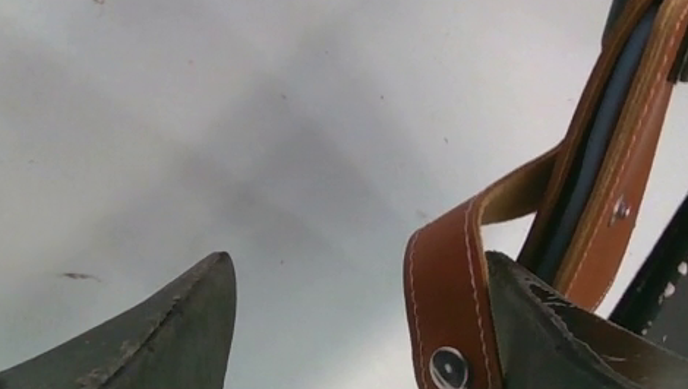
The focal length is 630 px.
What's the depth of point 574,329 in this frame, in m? roughly 0.094 m
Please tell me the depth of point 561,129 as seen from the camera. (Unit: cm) roughly 28.4 cm
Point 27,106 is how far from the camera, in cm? roughly 24.6 cm
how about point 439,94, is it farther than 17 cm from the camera yes
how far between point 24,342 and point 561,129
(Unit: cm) roughly 23.4 cm
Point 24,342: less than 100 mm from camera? no
